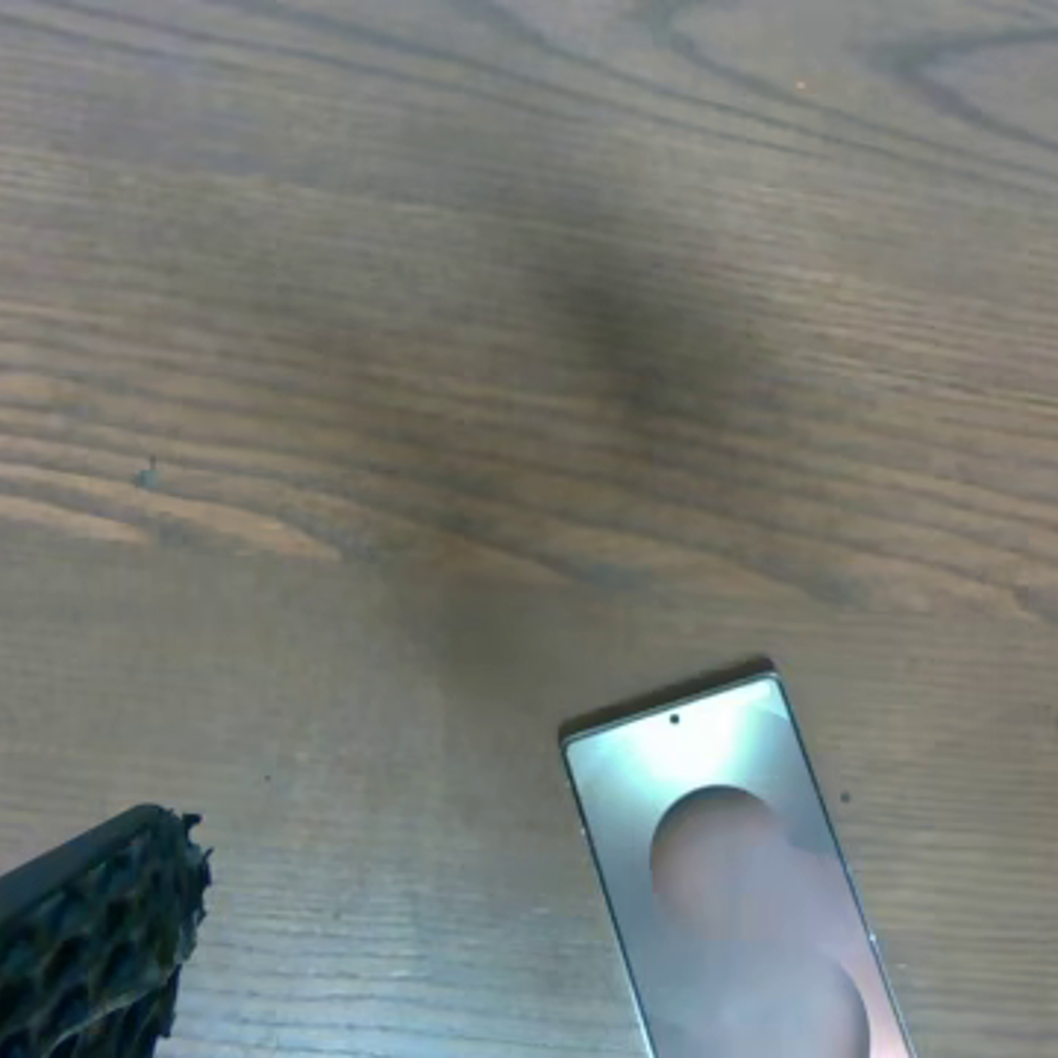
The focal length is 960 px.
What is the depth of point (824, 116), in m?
0.40
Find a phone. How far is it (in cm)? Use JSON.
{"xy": [733, 900], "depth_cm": 29.4}
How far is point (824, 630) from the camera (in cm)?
33.5
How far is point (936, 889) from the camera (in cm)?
31.5
